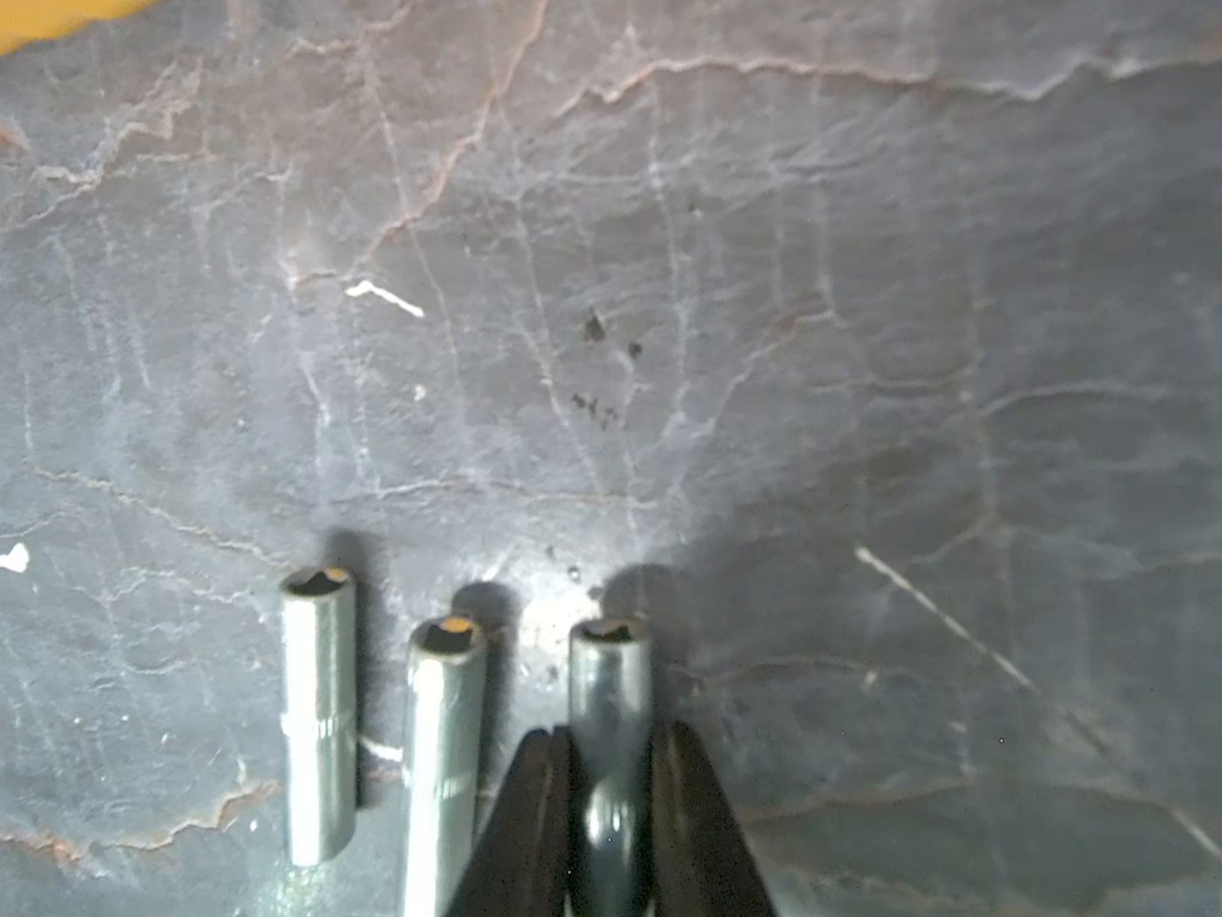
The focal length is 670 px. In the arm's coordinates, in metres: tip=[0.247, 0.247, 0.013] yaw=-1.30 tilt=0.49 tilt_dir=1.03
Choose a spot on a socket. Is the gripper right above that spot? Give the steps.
Socket: pixel (609, 677)
Spot straight below the gripper: (611, 760)
Error right in the picture ≈ 0.001 m
Error up in the picture ≈ 0.014 m
Picture right, in the arm's axes = (cos(yaw), sin(yaw)) = (cos(-1.30), sin(-1.30)) = (0.267, -0.964)
Picture up, in the arm's axes = (-sin(yaw), cos(yaw)) = (0.964, 0.267)
Move = error right × picture right + error up × picture up = 0.001 × (0.267, -0.964) + 0.014 × (0.964, 0.267) = (0.014, 0.003) m
Target = tip + move = (0.247, 0.247) + (0.014, 0.003) = (0.261, 0.250) m
Distance to move = √(0.014² + 0.003²) = 0.014 m
Lined up (within 0.02 m)? 0.014 < 0.02, so yes
